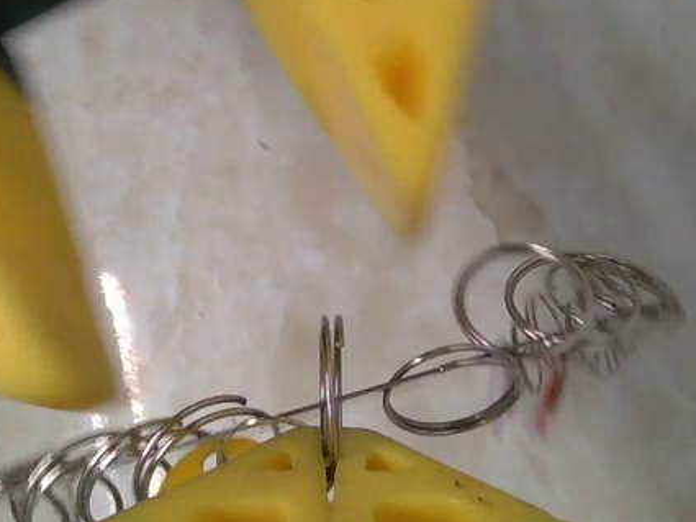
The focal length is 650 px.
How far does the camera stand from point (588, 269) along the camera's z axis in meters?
0.29

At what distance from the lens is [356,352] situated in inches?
11.61

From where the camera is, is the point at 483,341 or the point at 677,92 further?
the point at 677,92

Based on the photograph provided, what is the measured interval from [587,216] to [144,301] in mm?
215

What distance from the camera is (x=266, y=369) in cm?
29.7

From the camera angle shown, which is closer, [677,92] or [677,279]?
[677,279]

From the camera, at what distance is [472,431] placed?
0.916 feet

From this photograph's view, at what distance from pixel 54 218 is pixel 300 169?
248mm

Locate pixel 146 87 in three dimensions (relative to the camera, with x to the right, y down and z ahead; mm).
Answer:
(-113, -98, 353)

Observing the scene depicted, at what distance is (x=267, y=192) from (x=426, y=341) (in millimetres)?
108

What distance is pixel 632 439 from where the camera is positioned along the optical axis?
0.27 metres

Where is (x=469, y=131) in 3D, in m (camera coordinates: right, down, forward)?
(0.061, -0.066, 0.323)

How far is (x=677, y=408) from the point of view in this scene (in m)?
0.27

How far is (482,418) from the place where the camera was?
0.920ft

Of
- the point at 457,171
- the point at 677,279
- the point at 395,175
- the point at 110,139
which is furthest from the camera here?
the point at 110,139

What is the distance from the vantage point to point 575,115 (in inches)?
12.60
